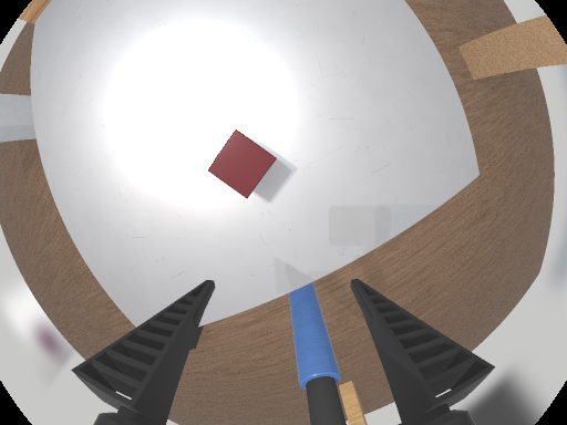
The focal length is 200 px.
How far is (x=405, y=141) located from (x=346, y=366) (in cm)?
220.8

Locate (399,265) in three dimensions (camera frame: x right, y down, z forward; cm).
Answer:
(82.7, 37.6, 127.2)

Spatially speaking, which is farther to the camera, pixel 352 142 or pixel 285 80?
pixel 352 142

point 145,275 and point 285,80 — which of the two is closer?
point 285,80

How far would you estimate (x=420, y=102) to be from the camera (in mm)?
204

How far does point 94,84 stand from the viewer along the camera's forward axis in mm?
169

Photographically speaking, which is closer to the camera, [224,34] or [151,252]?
[224,34]

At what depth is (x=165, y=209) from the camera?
0.228m

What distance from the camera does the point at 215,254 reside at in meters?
0.247

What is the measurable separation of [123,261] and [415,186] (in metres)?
0.444

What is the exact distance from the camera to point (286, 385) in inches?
65.06

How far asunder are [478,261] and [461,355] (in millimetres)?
2362

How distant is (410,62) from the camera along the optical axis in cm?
18.8

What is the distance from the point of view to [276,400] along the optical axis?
5.814 feet

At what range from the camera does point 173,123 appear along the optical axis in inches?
7.91

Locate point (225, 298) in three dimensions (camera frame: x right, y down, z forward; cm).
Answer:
(-8.3, 12.3, 26.7)

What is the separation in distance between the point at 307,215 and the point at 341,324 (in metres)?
1.513
